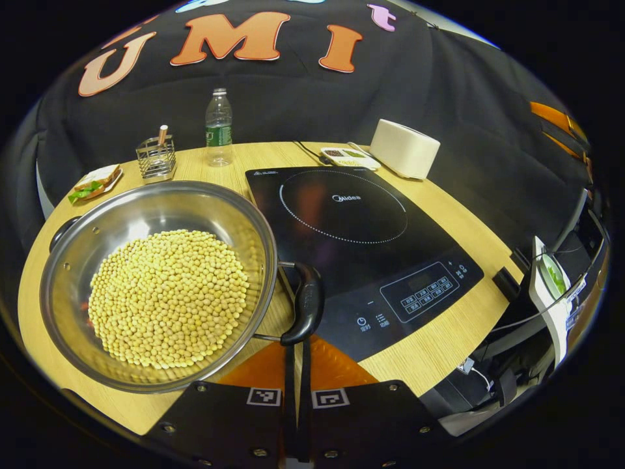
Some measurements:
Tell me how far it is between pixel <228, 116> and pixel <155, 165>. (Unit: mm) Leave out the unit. 212
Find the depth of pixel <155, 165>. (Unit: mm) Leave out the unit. 349
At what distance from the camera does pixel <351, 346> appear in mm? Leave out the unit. 146
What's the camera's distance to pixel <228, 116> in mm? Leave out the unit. 378
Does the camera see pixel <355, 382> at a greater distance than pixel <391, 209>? No.
